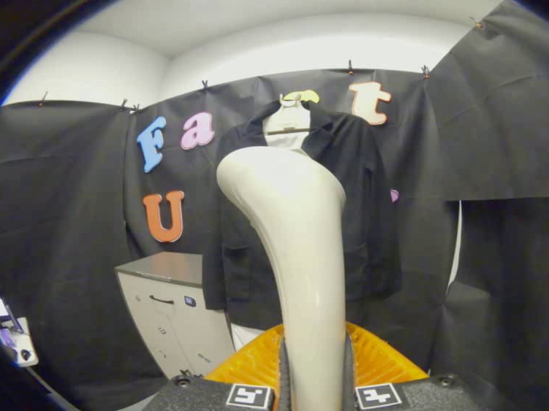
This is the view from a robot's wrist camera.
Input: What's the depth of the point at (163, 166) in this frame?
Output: approximately 1217 mm
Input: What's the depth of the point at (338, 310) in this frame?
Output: approximately 102 mm
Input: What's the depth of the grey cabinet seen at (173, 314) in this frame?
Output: approximately 658 mm
